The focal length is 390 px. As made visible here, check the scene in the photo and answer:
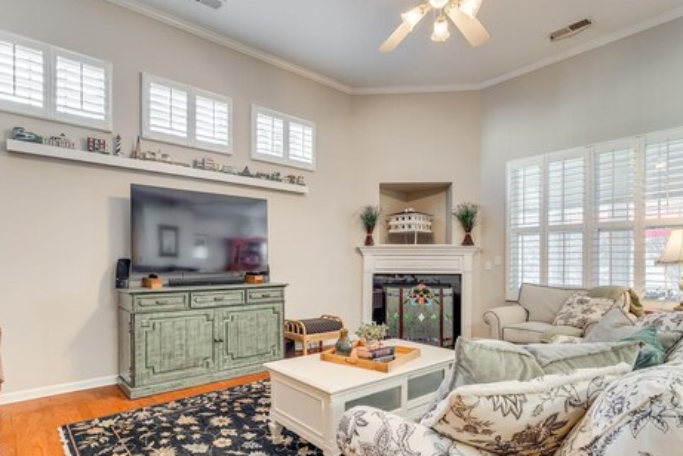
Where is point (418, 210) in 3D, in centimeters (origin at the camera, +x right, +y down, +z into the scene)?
(117, -24, 613)

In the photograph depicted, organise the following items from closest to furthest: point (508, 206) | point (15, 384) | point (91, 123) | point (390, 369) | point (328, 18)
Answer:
point (390, 369), point (15, 384), point (91, 123), point (328, 18), point (508, 206)

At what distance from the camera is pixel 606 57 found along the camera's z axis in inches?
183

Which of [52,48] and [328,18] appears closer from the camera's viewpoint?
[52,48]

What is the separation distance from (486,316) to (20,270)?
4407mm

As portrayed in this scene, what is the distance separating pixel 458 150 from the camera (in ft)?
18.6

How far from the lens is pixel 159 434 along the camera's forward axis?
2.31 m

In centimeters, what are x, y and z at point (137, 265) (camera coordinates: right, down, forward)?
(-183, 34, 331)

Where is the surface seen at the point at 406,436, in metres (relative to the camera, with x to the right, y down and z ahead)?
(0.19, 0.60, 1.08)

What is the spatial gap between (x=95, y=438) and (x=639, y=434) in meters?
2.74

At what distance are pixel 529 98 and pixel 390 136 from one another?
179 cm

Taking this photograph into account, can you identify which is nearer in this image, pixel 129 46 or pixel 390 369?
pixel 390 369

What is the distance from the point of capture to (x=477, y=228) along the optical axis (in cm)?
552

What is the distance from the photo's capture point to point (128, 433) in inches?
91.2

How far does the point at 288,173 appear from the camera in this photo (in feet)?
16.1

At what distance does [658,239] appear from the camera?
162 inches

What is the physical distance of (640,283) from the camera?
414cm

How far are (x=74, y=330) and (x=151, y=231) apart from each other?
107 centimetres

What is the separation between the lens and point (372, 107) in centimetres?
578

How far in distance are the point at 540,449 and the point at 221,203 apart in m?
3.52

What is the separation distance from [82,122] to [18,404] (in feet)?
7.79

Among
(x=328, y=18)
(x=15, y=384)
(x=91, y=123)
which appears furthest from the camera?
(x=328, y=18)

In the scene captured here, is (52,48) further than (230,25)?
No
